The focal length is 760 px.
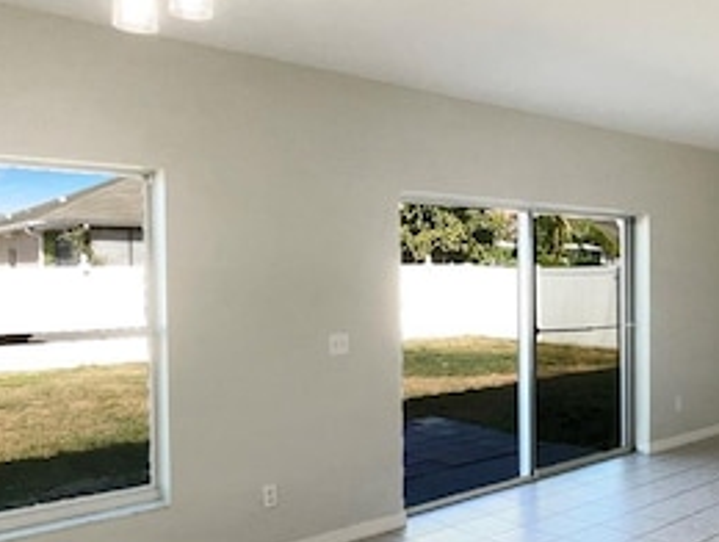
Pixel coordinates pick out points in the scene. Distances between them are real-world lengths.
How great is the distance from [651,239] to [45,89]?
439cm

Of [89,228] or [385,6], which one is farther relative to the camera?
[89,228]

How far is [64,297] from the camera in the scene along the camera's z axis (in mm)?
4036

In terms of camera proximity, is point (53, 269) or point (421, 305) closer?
point (53, 269)

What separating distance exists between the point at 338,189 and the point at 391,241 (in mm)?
437

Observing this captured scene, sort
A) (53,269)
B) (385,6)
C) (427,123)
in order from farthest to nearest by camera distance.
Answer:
(427,123) > (53,269) > (385,6)

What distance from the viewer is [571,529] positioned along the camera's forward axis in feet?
14.3

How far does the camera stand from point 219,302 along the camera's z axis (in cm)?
418

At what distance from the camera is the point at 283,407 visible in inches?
170

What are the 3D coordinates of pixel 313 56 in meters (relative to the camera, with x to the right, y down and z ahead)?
(-0.17, -1.10, 4.27)

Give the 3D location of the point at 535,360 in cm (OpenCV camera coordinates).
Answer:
(134, 68, 552)

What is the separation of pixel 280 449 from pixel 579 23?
269 centimetres

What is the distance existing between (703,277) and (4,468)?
213 inches

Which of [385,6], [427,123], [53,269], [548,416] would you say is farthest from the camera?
[548,416]

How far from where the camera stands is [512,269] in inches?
220

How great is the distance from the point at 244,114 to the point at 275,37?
1.56ft

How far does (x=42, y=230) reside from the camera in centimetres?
399

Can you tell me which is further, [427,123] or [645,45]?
[427,123]

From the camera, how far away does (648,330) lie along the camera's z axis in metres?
6.03

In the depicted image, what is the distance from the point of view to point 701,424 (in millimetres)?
6423

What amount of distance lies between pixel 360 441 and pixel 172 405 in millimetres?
1093

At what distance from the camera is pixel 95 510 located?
3909 mm

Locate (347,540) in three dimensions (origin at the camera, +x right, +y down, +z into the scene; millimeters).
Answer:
(-38, 1582, 4462)
